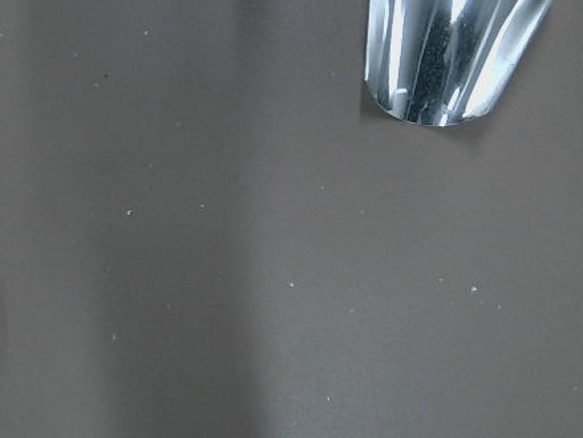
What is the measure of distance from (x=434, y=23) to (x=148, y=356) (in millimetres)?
246

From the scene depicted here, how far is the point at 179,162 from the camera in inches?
13.91

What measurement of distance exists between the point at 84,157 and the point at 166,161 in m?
0.05

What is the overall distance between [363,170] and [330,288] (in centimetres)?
7.1

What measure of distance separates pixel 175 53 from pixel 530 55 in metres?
0.20

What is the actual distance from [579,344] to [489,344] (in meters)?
0.05

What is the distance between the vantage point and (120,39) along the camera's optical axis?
1.147ft

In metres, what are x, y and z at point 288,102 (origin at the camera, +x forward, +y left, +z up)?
(0.350, 0.002, 0.066)

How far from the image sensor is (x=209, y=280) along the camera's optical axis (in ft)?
1.17

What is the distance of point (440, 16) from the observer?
32.1 centimetres

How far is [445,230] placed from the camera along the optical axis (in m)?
0.35

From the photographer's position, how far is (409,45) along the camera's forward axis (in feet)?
1.07

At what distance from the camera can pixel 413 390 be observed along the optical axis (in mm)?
359

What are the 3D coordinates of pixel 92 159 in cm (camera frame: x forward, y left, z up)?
(35.4, 11.6, 3.4)

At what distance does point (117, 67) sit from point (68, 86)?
0.102ft

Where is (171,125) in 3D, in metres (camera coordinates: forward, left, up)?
(0.352, 0.069, 0.054)

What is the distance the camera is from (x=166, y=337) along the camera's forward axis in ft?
1.18

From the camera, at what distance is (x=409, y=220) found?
0.35 metres
